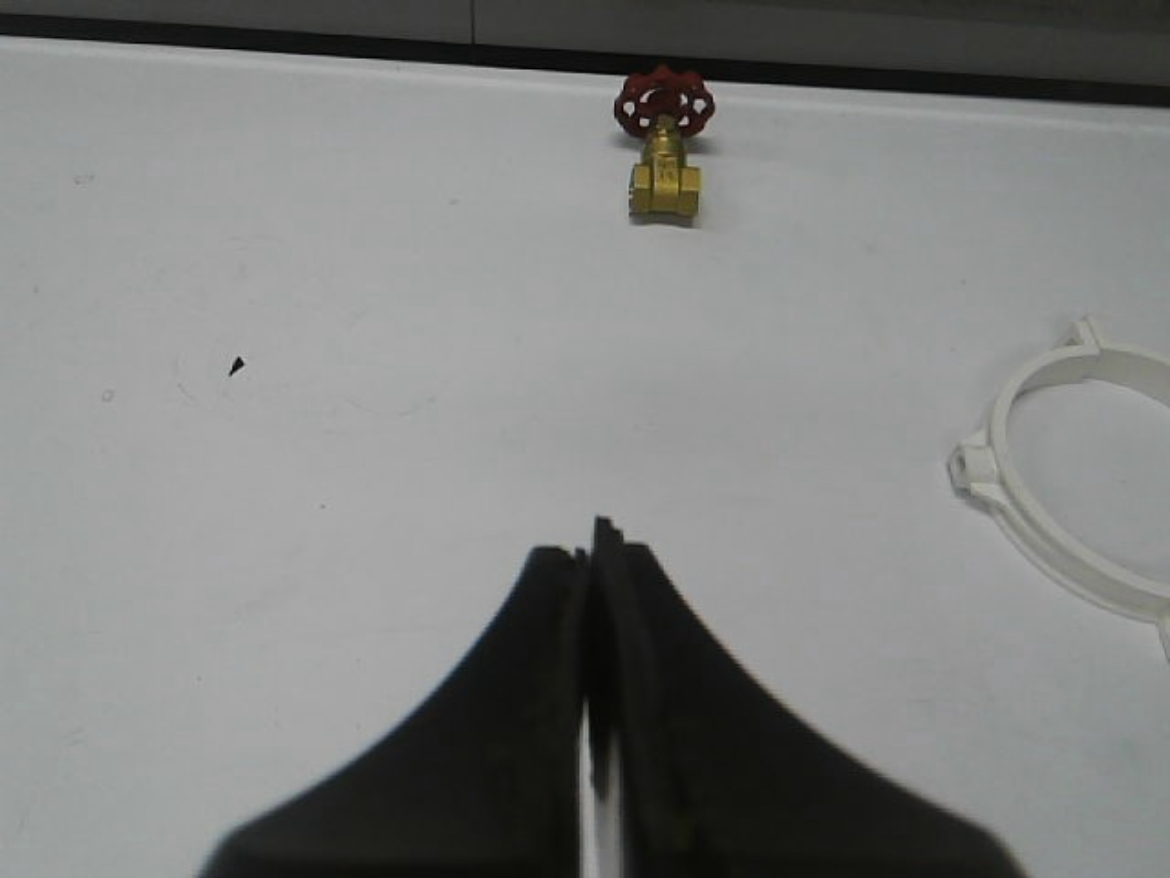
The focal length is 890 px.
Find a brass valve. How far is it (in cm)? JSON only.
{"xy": [664, 105], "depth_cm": 47.8}
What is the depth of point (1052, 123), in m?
0.529
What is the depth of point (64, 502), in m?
0.348
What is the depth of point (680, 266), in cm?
44.4
